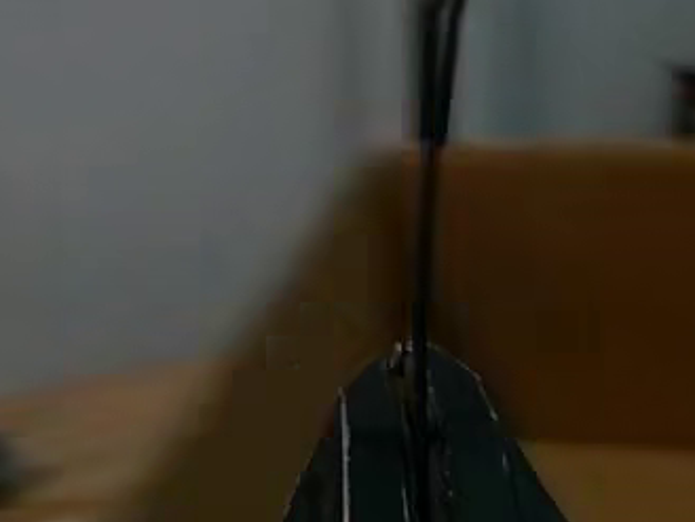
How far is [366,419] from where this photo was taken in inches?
3.54

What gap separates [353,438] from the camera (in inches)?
3.41

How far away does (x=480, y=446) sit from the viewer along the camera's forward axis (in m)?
0.084

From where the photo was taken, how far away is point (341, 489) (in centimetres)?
8.0
